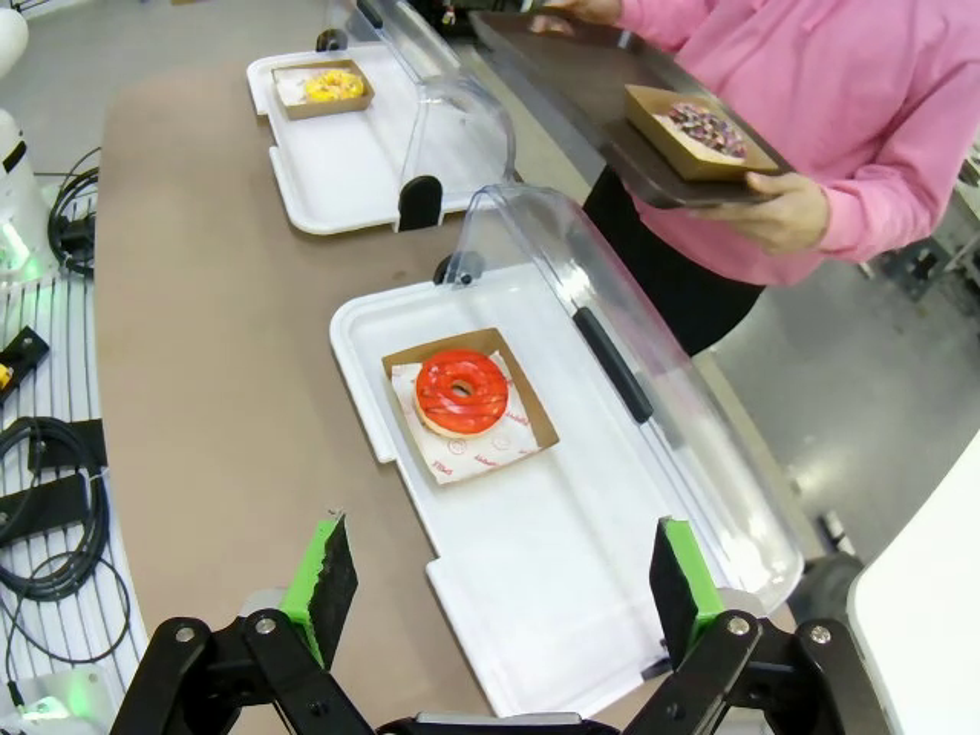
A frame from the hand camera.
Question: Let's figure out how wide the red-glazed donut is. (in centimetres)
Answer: Maybe 8.8 cm.

